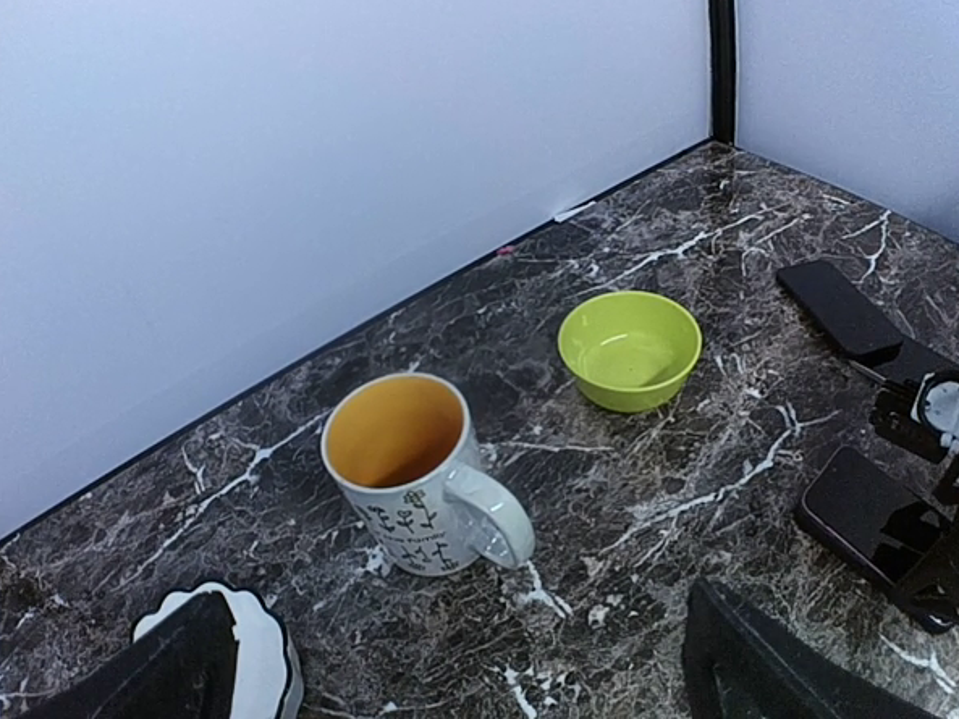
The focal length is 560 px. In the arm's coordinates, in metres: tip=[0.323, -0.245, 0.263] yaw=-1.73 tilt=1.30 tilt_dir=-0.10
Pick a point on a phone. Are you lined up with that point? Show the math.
Phone: pixel (878, 529)
Going straight down, the gripper lands: below the image
Gap right in the image ≈ 0.244 m
Gap up in the image ≈ 0.096 m
Image right, in the arm's axes = (cos(yaw), sin(yaw)) = (cos(-1.73), sin(-1.73)) = (-0.159, -0.987)
Image up, in the arm's axes = (-sin(yaw), cos(yaw)) = (0.987, -0.159)
Move = gap right * image right + gap up * image up = 0.244 * (-0.159, -0.987) + 0.096 * (0.987, -0.159) = (0.056, -0.256) m
Goal = tip + move = (0.323, -0.245) + (0.056, -0.256) = (0.379, -0.501) m
Distance to move = sqrt(0.056^2 + (-0.256)^2) = 0.262 m
Lined up (within 0.02 m)? 0.262 >= 0.02, so no
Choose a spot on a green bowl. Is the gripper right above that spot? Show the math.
Green bowl: pixel (628, 343)
Going straight down, the gripper lands: below the image
Gap right in the image ≈ 0.105 m
Gap up in the image ≈ 0.312 m
Image right, in the arm's axes = (cos(yaw), sin(yaw)) = (cos(-1.73), sin(-1.73)) = (-0.159, -0.987)
Image up, in the arm's axes = (-sin(yaw), cos(yaw)) = (0.987, -0.159)
Move = gap right * image right + gap up * image up = 0.105 * (-0.159, -0.987) + 0.312 * (0.987, -0.159) = (0.291, -0.153) m
Goal = tip + move = (0.323, -0.245) + (0.291, -0.153) = (0.614, -0.398) m
Distance to move = sqrt(0.291^2 + (-0.153)^2) = 0.329 m
Lined up (within 0.02 m)? 0.329 >= 0.02, so no
